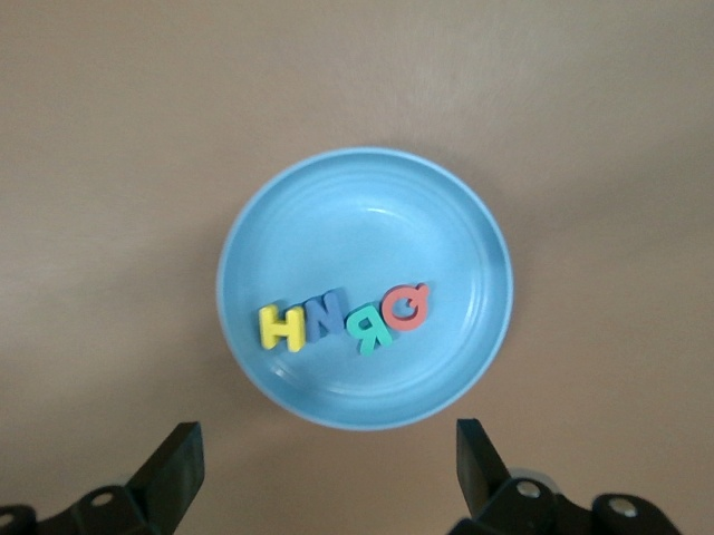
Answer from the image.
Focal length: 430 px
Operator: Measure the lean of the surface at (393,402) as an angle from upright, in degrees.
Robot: 62
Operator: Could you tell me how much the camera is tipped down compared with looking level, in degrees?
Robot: 77
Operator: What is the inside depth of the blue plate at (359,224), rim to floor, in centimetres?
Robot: 2.1
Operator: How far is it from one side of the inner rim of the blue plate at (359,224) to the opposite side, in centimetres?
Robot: 19.2
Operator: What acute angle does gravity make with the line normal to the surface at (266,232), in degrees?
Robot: 23
